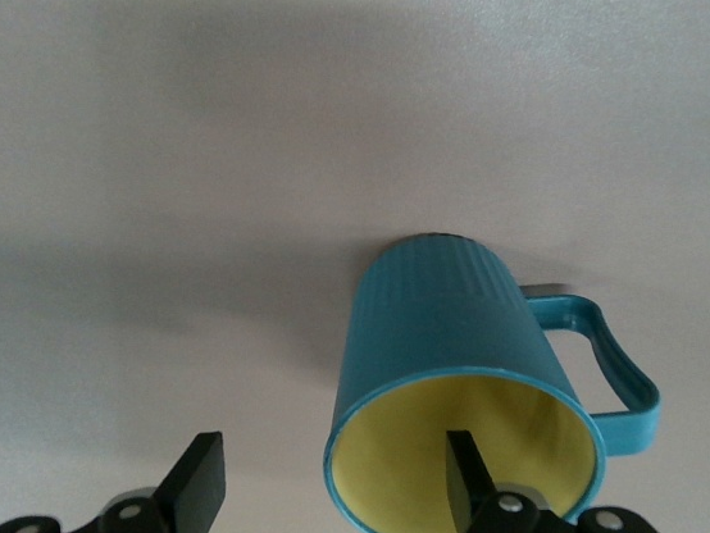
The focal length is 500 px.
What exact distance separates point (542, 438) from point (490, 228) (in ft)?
0.274

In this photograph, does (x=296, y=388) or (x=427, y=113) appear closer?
(x=427, y=113)

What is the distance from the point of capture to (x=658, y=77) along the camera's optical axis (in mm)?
175

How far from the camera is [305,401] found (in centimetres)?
25.1

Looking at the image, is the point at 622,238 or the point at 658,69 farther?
the point at 622,238

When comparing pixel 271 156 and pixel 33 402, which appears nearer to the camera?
pixel 271 156

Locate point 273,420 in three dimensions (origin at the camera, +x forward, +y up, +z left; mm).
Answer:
(258, -80, 42)

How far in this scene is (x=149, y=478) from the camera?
282mm

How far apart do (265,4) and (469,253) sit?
116 millimetres

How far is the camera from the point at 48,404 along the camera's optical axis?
0.261 metres

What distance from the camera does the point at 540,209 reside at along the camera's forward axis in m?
0.199

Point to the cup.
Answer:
(467, 382)

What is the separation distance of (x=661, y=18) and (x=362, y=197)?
122 mm

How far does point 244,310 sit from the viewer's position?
0.228m

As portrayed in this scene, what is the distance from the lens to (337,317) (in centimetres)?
22.7

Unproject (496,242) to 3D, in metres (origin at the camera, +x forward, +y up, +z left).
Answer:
(0.206, 0.010, -0.059)

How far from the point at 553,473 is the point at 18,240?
0.768 ft

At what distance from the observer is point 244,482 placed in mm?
280
